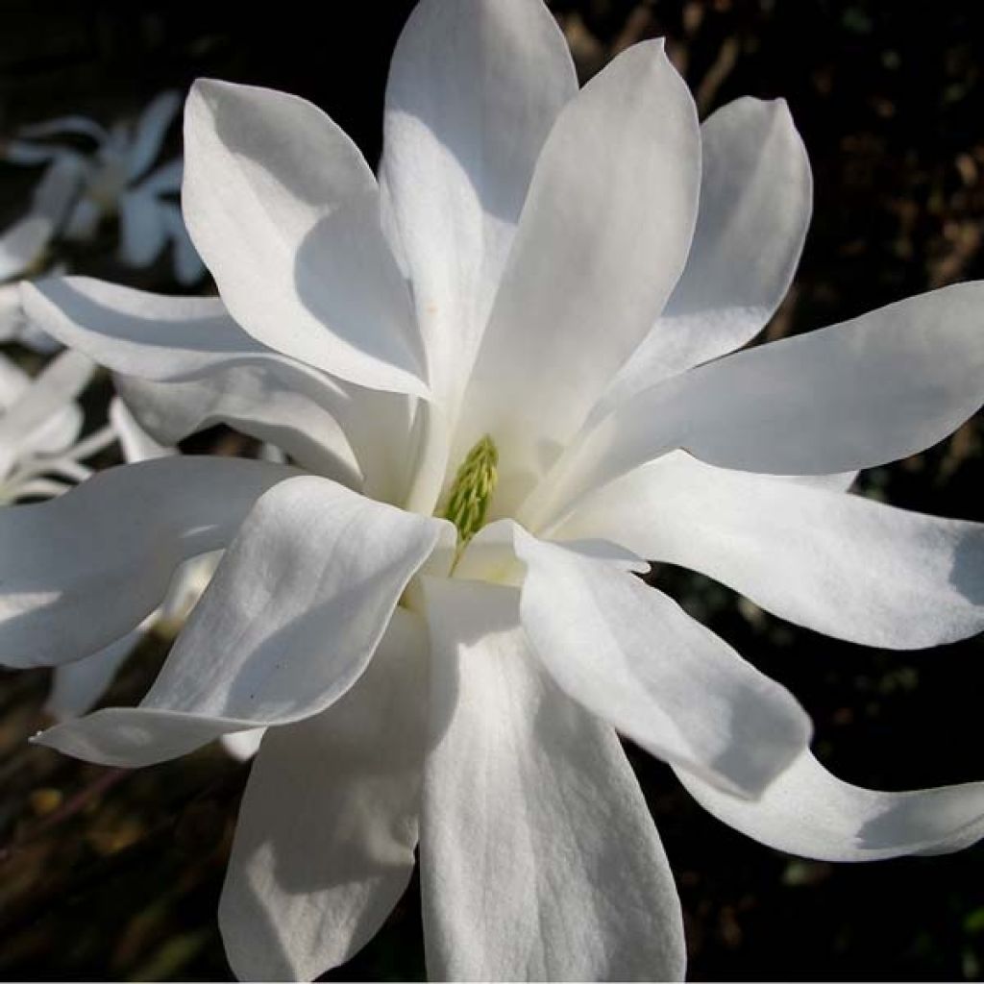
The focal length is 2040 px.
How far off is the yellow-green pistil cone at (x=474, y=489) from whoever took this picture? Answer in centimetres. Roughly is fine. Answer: 20 centimetres
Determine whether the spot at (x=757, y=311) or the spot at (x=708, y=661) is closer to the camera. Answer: The spot at (x=708, y=661)
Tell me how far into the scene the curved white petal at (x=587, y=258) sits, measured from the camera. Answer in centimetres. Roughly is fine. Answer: 19 centimetres
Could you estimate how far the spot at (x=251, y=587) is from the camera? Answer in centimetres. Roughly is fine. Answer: 18 centimetres
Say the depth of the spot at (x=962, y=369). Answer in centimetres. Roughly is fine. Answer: 19 centimetres
